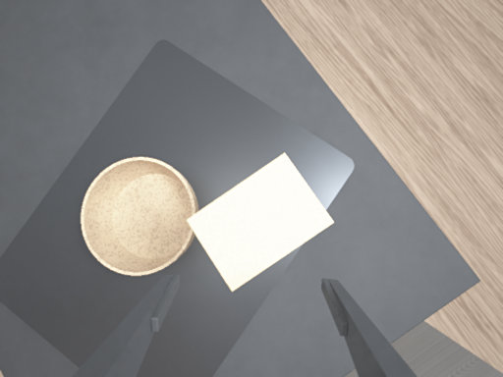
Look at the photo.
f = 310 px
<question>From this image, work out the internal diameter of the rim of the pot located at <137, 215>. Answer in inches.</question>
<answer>5 in</answer>
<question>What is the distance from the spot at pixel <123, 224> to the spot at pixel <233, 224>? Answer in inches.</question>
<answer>10 in</answer>
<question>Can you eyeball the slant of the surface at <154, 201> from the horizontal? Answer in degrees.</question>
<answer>0 degrees</answer>
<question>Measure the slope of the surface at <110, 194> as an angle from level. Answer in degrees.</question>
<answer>72 degrees</answer>
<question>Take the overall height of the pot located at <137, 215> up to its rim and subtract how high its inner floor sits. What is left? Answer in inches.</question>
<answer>2 in</answer>
